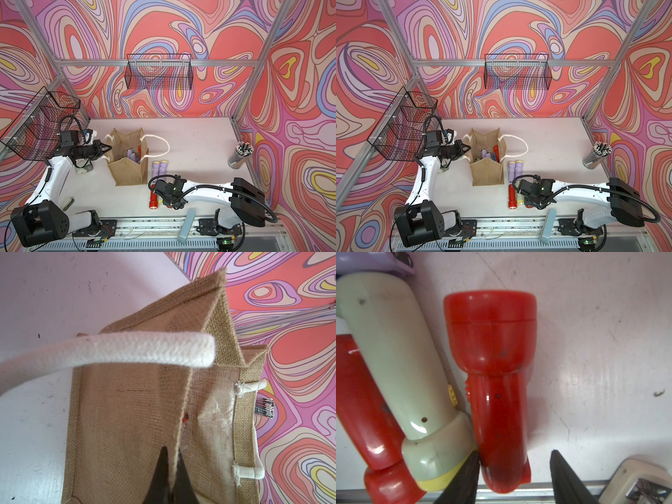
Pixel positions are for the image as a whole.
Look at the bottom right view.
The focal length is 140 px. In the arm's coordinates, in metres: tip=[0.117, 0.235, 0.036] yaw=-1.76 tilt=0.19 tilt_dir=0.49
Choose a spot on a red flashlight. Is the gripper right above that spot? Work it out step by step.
Red flashlight: pixel (352, 393)
Going straight down, the gripper lands at: (516, 458)
Gap right in the image ≈ -0.107 m
Gap up in the image ≈ 0.040 m
Image right, in the arm's axes = (cos(yaw), sin(yaw)) = (cos(-1.76), sin(-1.76)) = (-0.188, -0.982)
Image up, in the arm's axes = (-sin(yaw), cos(yaw)) = (0.982, -0.188)
Move = gap right × image right + gap up × image up = -0.107 × (-0.188, -0.982) + 0.040 × (0.982, -0.188) = (0.059, 0.098) m
New position = tip + move = (0.117, 0.235) + (0.059, 0.098) = (0.176, 0.333) m
Distance to move = √(0.059² + 0.098²) = 0.114 m
Lined up (within 0.02 m)? 0.114 ≥ 0.02, so no
